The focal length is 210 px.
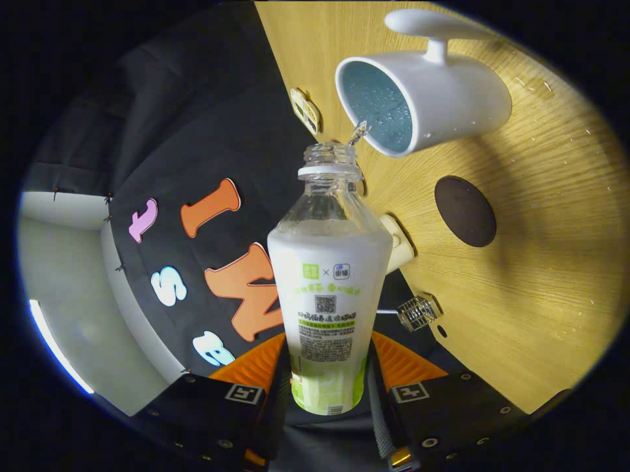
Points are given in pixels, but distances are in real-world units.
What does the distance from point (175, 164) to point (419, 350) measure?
1.44 meters

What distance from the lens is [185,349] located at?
801 millimetres

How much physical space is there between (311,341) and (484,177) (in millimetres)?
214

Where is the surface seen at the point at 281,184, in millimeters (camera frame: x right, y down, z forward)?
(-124, -214, 752)

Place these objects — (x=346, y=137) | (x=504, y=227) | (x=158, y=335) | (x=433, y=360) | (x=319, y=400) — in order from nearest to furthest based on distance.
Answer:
1. (x=319, y=400)
2. (x=504, y=227)
3. (x=346, y=137)
4. (x=433, y=360)
5. (x=158, y=335)

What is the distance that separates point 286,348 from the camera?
0.394 feet

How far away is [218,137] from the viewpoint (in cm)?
79.9

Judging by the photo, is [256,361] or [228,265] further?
[228,265]

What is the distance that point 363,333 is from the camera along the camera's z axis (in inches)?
3.83

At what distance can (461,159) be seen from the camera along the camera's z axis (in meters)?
0.17

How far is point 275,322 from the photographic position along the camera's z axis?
0.71 metres

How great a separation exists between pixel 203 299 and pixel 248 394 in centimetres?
86.2

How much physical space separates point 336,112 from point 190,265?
81.6 cm

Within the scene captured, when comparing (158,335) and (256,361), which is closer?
(256,361)

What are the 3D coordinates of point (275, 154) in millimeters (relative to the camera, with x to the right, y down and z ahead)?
(-156, -361, 766)

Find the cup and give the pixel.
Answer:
(428,98)

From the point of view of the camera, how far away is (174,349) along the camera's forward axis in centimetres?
81.7

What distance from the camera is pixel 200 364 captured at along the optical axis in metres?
0.79
